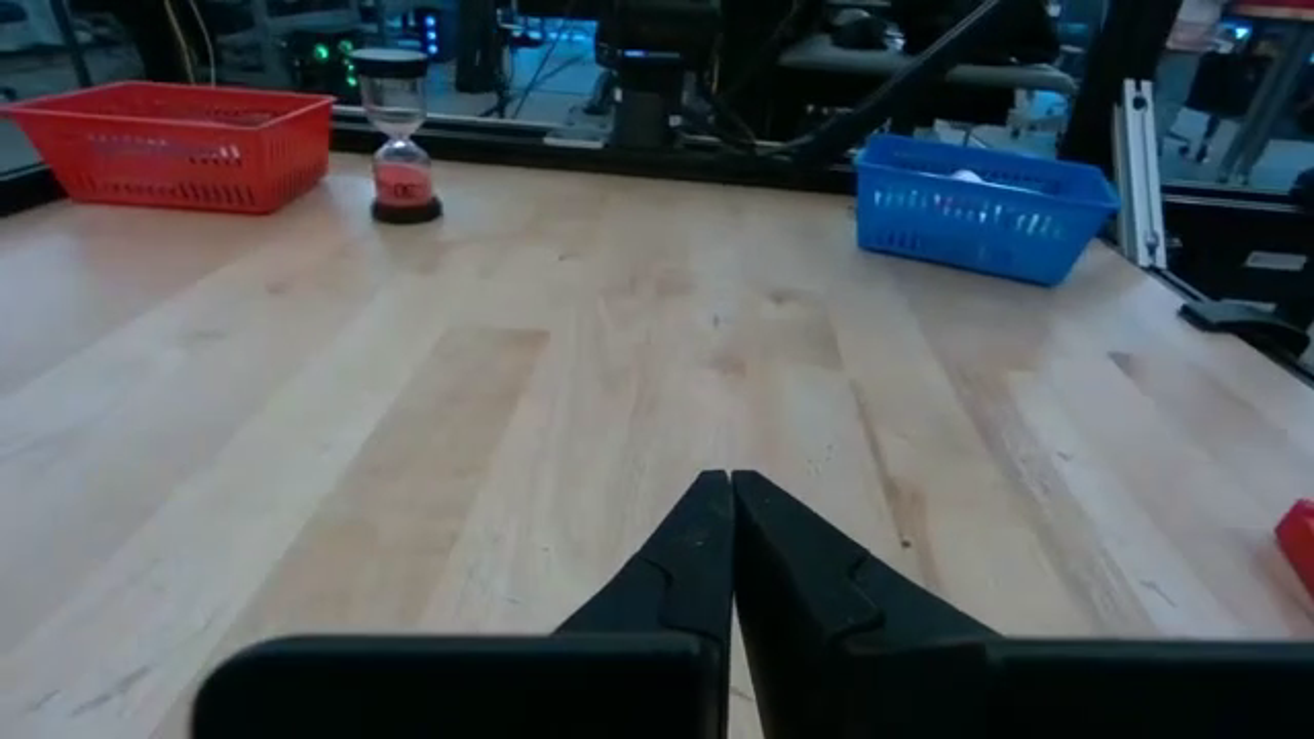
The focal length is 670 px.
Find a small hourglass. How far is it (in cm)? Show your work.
Location: (391, 70)
Edges: (389, 49), (405, 223)
Size in pixels = sqrt((405 - 389)^2 + (223 - 49)^2) = 175 px
Real size ≈ 10.2 cm
Depth = focal length * real size / size in pixels = 670 * 10.2 / 175 = 39.1 cm
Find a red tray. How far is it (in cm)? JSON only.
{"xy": [144, 142], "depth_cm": 40.1}
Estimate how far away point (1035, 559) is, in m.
0.21
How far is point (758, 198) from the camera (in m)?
0.54
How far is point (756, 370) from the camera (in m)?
0.30
